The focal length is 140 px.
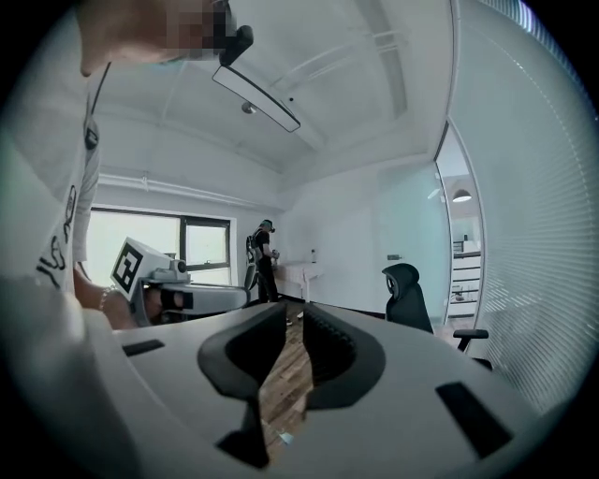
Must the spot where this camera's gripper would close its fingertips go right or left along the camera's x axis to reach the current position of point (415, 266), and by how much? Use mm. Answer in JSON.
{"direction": "right", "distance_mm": 1669}

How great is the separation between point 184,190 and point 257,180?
5.552 feet

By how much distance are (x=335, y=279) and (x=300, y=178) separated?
7.532 feet

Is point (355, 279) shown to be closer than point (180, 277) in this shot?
No

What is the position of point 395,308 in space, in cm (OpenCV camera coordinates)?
(47.4, 36.4, 57.4)

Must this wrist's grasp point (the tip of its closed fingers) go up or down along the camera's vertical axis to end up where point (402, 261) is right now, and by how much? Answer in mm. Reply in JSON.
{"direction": "down", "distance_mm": 336}

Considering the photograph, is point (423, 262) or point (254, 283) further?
point (254, 283)

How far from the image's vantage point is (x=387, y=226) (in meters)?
1.960

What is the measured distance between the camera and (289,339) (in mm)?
1673

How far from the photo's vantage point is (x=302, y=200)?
2988mm

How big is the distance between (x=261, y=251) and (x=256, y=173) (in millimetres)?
1860

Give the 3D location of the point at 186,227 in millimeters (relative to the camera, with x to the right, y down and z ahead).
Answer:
(-2055, -136, 2128)

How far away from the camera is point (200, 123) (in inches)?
70.77

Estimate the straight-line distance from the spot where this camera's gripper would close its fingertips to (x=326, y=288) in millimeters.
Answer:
2728

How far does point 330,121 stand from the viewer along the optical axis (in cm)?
223.7

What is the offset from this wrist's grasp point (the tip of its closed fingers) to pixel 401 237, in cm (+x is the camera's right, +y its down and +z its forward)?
(151.5, -2.6, 171.1)

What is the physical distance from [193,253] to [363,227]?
10.002 ft

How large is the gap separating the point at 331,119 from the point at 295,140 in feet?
2.909

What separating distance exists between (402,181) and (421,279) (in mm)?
1481

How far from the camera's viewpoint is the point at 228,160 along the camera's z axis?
2.436 m

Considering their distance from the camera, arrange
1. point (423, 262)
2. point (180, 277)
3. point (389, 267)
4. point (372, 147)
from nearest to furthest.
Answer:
1. point (180, 277)
2. point (389, 267)
3. point (423, 262)
4. point (372, 147)

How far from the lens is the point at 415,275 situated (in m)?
0.736

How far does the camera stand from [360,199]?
7.341 ft

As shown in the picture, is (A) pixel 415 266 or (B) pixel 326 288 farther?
(B) pixel 326 288

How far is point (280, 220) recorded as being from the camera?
3.379 metres

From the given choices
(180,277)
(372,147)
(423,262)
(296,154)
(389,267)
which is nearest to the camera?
(180,277)

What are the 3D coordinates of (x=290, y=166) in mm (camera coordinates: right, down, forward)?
(-245, -1714, 3300)
